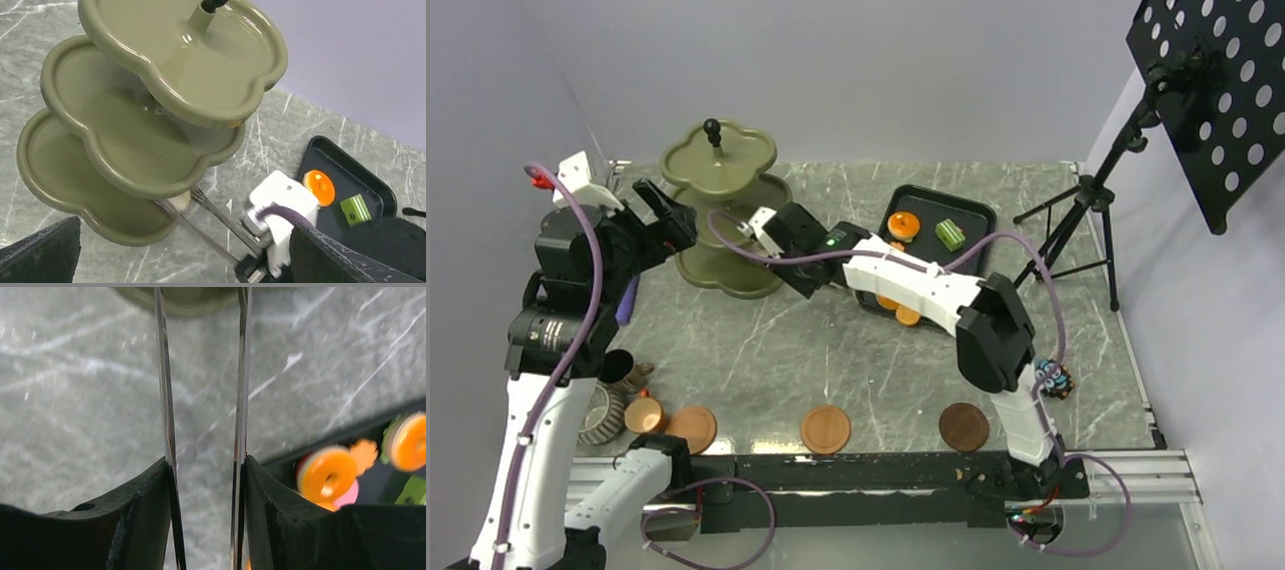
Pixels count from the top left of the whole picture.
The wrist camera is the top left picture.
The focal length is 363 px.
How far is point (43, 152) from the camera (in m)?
0.489
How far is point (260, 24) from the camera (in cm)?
37.9
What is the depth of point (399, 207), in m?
0.787
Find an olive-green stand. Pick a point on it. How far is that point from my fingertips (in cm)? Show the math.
Where the fingertips would meet: pixel (183, 227), depth ≈ 14.9 cm
Olive-green stand: pixel (88, 187), depth ≈ 49.9 cm
Forward = object depth - fingertip depth = 49.9 - 14.9 = 35.0 cm
Right of the fingertips ≈ -14.5 cm
Down from the fingertips ≈ -1.4 cm
Total distance = √(forward² + right² + down²) = √(35.0² + (-14.5)² + (-1.4)²) = 37.9 cm
